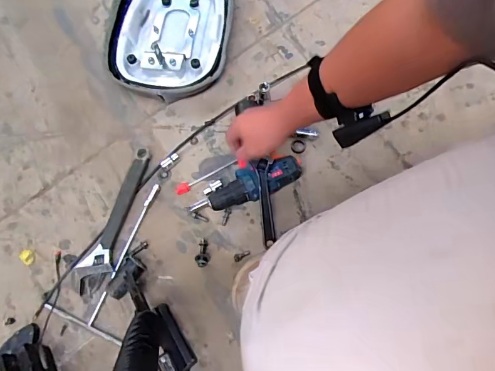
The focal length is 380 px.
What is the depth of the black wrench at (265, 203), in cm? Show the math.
Edges: (261, 158), (266, 248)
Real size across the line of sight: about 16.4 cm
Apparent size = sqrt((266 - 261)^2 + (248 - 158)^2) = 90 px
Depth = focal length * real size / apparent size = 380 * 16.4 / 90 = 69.2 cm
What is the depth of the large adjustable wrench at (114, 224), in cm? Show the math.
Edges: (150, 159), (80, 291)
Real size across the line of sight: about 28.4 cm
Apparent size = sqrt((150 - 80)^2 + (291 - 159)^2) = 149 px
Depth = focal length * real size / apparent size = 380 * 28.4 / 149 = 72.4 cm
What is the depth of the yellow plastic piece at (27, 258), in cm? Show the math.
Edges: (26, 249), (26, 265)
Real size across the line of sight: about 3.0 cm
Apparent size = 265 - 249 = 16 px
Depth = focal length * real size / apparent size = 380 * 3.0 / 16 = 71.2 cm
